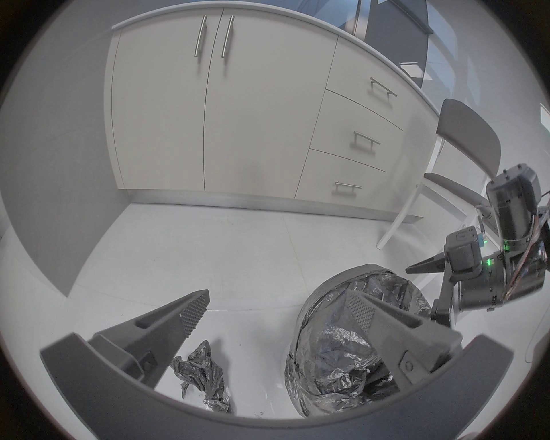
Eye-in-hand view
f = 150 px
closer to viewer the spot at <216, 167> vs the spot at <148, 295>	The spot at <148, 295>.
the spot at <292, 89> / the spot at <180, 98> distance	35.7 centimetres.
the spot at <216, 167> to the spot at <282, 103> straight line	31.9 centimetres.
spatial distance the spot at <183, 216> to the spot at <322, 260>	59.8 centimetres.
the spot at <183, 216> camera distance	57.5 centimetres.
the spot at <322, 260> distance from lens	53.5 centimetres.
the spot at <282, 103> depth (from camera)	40.3 centimetres.
